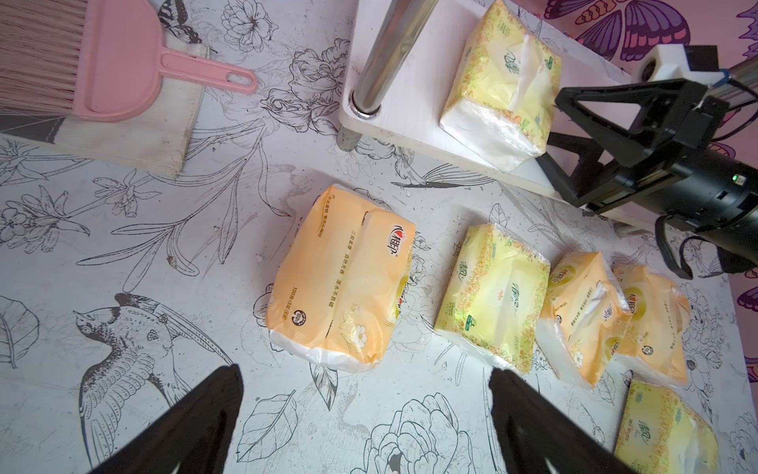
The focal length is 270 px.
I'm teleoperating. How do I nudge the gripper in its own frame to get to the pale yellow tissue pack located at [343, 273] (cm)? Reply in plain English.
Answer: The fingertips will meet the pale yellow tissue pack located at [343, 273] after a gripper-frame move of 2.0 centimeters to the left, 3.9 centimeters down and 11.9 centimeters forward.
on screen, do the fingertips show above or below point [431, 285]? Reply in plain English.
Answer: The fingertips appear below point [431, 285] in the image.
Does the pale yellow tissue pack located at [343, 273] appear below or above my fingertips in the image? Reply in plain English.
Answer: The pale yellow tissue pack located at [343, 273] appears above the fingertips in the image.
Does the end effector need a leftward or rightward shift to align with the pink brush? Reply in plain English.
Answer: Aligning the TCP with the pink brush requires a shift to the left.
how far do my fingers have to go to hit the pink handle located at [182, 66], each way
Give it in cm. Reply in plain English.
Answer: Expressed in the hand's own frame, the displacement to the pink handle is 17.0 centimeters to the left, 10.5 centimeters up and 22.2 centimeters forward.
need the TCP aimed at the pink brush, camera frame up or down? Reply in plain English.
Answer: As shown by the wrist cam, the gripper reaches the pink brush in aim by moving up.
